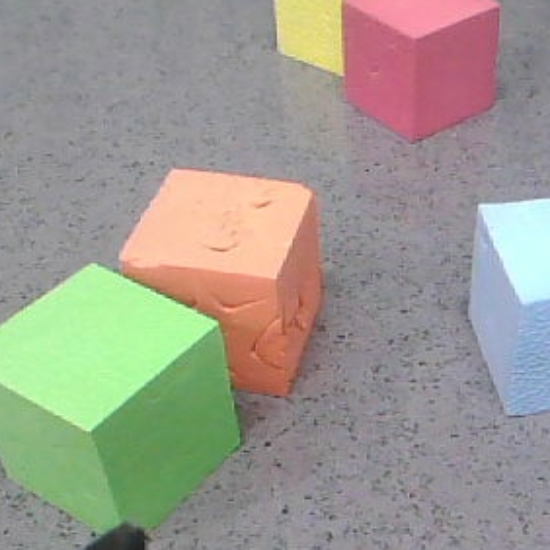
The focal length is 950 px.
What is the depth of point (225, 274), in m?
0.341
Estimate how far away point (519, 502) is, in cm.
34.9
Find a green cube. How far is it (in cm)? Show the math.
Location: (100, 385)
Endpoints: (44, 298), (180, 499)
Apparent size = √((180 − 44)² + (499 − 298)²) = 243 px
Actual size ≈ 8.4 cm
Depth = focal length × actual size / apparent size = 950 × 8.4 / 243 = 32.8 cm
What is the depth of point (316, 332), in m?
0.412
